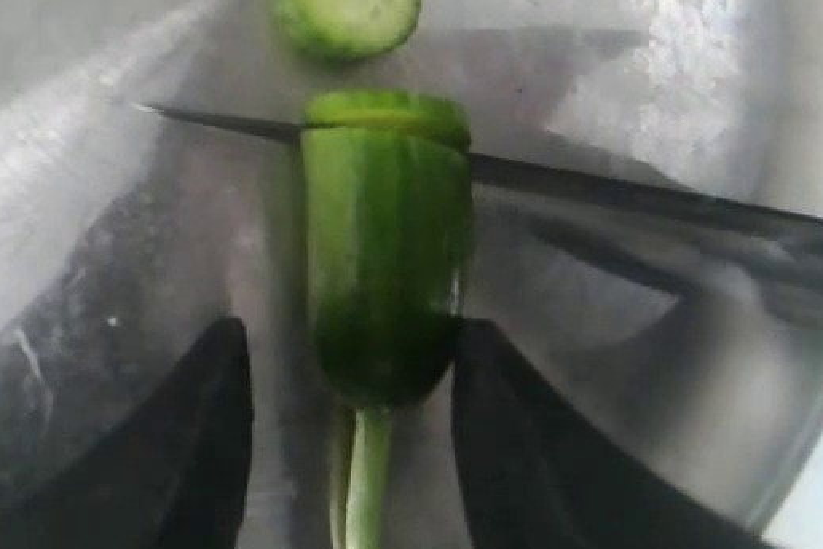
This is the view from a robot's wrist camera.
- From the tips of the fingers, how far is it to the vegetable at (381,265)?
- 2.2 centimeters.
